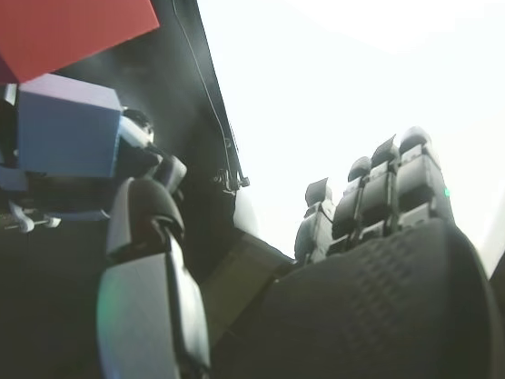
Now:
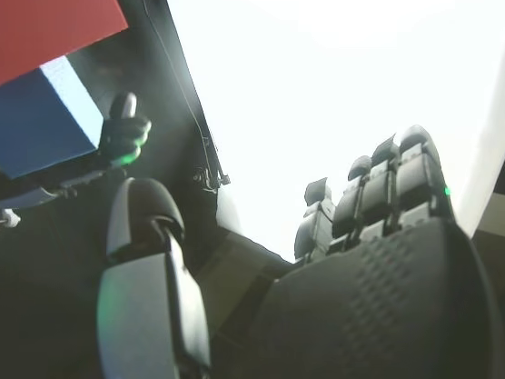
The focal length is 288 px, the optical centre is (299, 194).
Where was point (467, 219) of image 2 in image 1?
[499, 236]
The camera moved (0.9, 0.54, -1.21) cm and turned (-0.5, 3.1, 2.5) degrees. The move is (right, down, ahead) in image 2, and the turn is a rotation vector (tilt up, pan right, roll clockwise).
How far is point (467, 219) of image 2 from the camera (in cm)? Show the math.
Match in image 1: (499, 236)
Lens distortion: too large to triangulate
Estimated depth ≈ 40.1 cm
